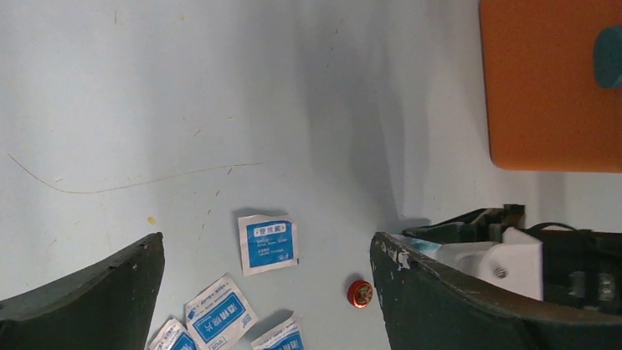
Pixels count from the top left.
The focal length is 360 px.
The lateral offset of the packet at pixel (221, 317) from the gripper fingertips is 3.6 cm to the left.
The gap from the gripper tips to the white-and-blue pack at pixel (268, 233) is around 14.0 cm.
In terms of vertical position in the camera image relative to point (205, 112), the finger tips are further down.
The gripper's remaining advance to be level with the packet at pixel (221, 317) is 2.6 cm.
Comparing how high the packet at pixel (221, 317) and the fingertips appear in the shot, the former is lower.
